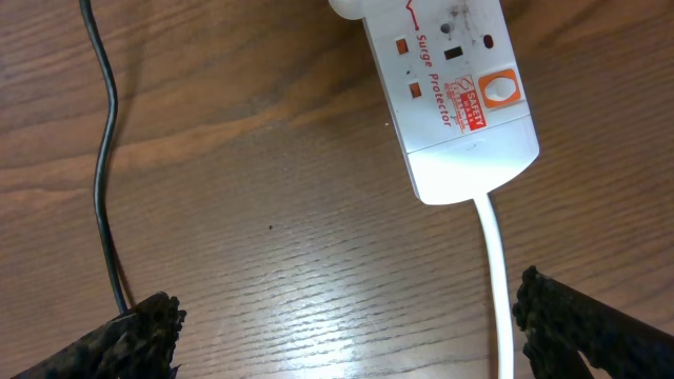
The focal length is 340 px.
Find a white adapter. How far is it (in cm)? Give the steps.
Location: (440, 46)
Edges: (415, 191), (535, 137)
Apparent size = sqrt((535 - 415)**2 + (191 - 137)**2) = 132 px
Physical size ~ 6.5 cm
Depth = focal length * physical size / apparent size = 340 * 6.5 / 132 = 16.7 cm
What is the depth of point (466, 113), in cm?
16.6
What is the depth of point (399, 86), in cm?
16.9
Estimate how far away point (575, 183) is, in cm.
18.9
